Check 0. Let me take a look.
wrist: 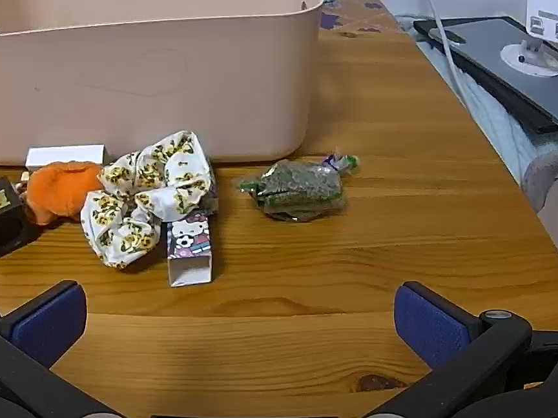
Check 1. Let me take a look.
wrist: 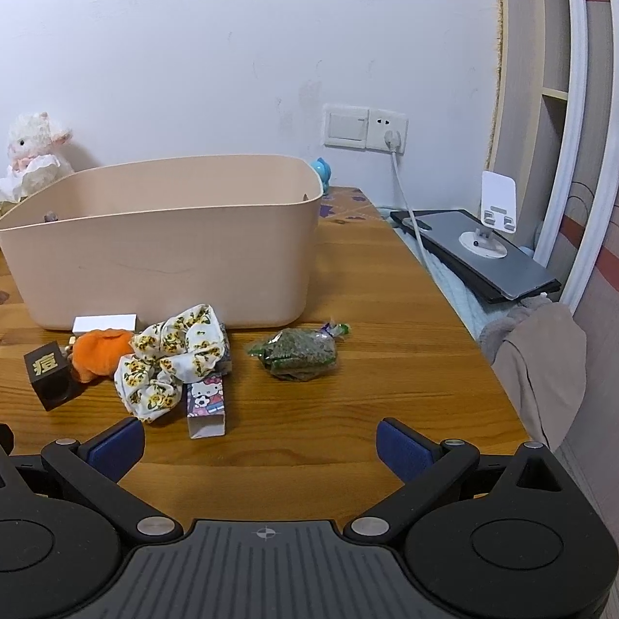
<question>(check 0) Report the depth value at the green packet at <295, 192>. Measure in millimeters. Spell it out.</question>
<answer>Two hundred eighty-nine millimetres</answer>
